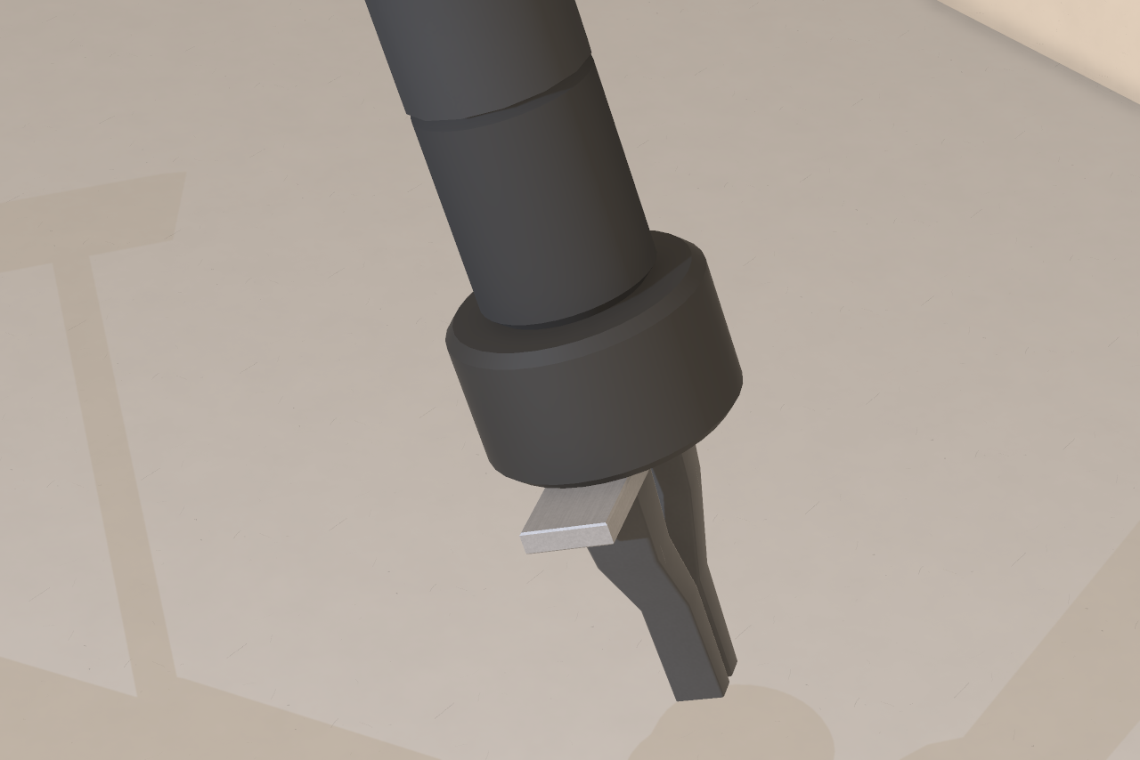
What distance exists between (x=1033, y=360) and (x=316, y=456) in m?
0.873

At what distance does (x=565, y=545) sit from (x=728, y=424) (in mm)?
2461

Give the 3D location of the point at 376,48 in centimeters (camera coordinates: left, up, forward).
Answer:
(28.1, 48.2, 384.1)

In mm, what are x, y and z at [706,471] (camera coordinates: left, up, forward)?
(-154, -103, 2987)

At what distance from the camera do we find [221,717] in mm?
2628

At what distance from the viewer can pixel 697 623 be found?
66.2cm

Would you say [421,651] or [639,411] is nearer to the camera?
[639,411]

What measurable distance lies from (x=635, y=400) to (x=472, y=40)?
92 mm

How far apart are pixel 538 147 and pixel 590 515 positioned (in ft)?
0.282

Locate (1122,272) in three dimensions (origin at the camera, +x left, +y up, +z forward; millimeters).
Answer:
(-702, 136, 3356)

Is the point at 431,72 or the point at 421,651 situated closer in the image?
the point at 431,72

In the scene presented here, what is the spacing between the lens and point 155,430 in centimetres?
303.7

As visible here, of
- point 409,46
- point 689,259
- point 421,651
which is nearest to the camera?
point 409,46

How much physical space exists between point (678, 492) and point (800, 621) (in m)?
2.123

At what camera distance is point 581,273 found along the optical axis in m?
0.608

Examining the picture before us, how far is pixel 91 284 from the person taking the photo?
3.296m

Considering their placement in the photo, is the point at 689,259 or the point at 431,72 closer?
the point at 431,72

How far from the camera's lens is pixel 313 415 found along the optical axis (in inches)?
120.74

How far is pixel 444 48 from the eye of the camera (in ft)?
1.915

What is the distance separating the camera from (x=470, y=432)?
3043mm

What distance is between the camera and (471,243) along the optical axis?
612mm

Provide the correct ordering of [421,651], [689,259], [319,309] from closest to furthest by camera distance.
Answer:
[689,259], [421,651], [319,309]

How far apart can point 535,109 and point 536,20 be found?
2.0 centimetres
